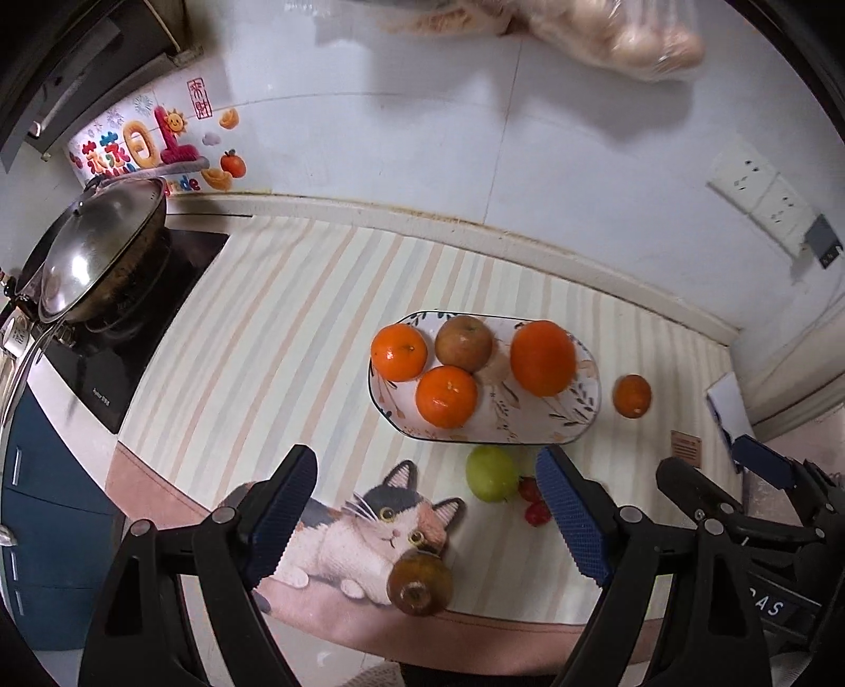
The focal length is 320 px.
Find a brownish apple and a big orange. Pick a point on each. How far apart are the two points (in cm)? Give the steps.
Brownish apple: at (463, 344), depth ≈ 33.4 cm
Big orange: at (543, 358), depth ≈ 32.2 cm
Difference in the image plane ≈ 8.4 cm
Depth difference = 33.4 - 32.2 = 1.2 cm
Total distance = sqrt(difference in the image plane^2 + depth difference^2) = sqrt(8.4^2 + 1.2^2) = 8.5 cm
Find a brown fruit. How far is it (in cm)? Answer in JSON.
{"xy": [421, 584], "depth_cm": 23.6}
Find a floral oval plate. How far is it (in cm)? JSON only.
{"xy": [576, 423], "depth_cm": 34.5}
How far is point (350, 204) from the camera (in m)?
0.466
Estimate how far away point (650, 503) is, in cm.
31.7
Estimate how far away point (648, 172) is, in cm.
27.5
